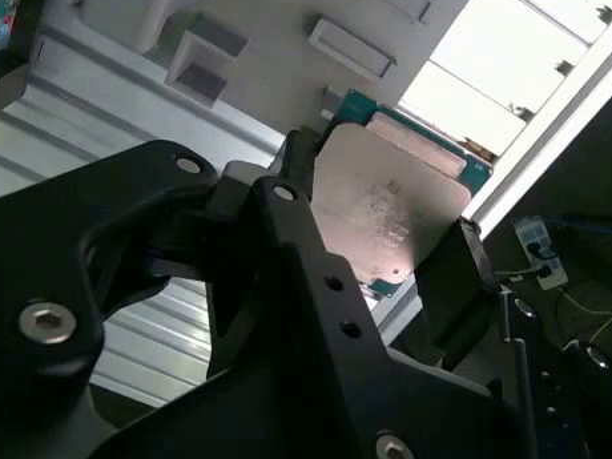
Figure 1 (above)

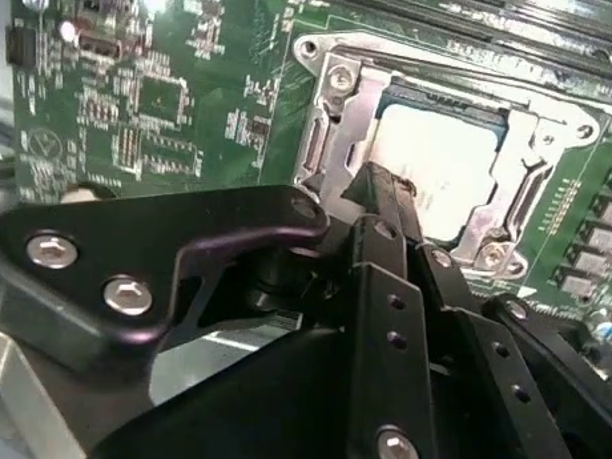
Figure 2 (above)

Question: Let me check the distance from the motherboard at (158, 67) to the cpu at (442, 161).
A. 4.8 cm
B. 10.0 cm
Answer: B. 10.0 cm

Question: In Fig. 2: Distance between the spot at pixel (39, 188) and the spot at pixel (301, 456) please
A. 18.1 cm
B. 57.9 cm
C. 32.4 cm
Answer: A. 18.1 cm

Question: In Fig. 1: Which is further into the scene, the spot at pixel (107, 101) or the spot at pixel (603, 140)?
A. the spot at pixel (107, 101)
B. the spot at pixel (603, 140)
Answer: B. the spot at pixel (603, 140)

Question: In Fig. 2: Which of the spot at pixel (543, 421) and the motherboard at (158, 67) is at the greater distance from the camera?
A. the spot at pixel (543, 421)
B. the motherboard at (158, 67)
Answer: B. the motherboard at (158, 67)

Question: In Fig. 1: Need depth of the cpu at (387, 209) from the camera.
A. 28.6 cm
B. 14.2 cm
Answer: B. 14.2 cm

